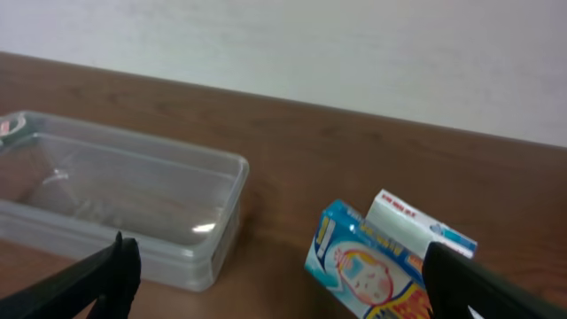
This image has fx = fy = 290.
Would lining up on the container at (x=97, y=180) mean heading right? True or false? false
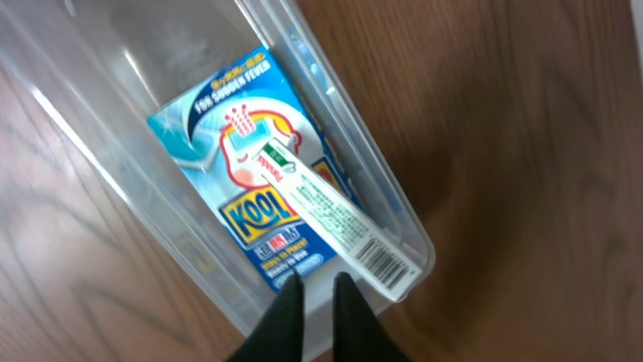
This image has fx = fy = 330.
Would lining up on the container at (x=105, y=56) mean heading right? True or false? false
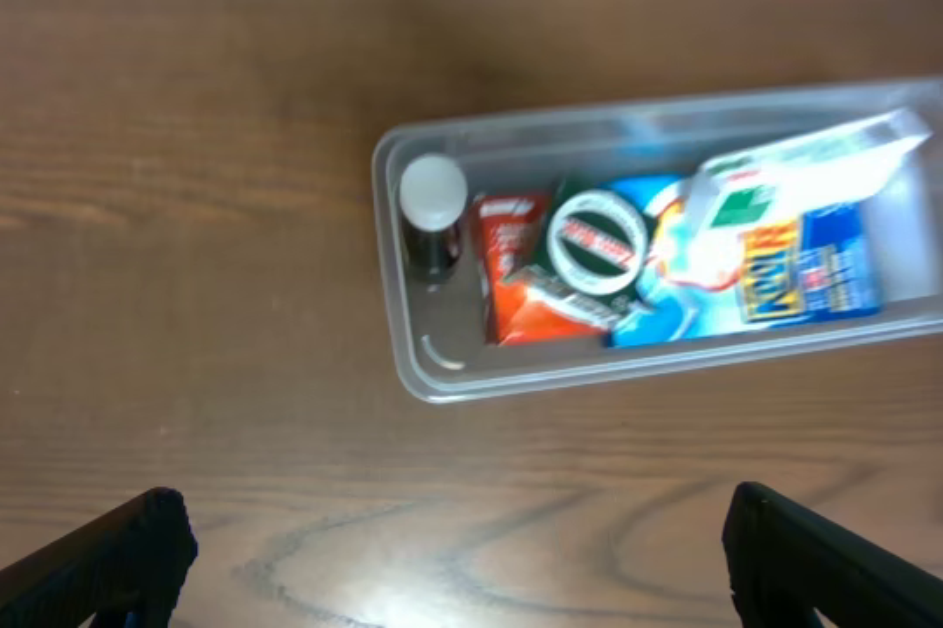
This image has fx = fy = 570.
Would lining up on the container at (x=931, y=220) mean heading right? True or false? true
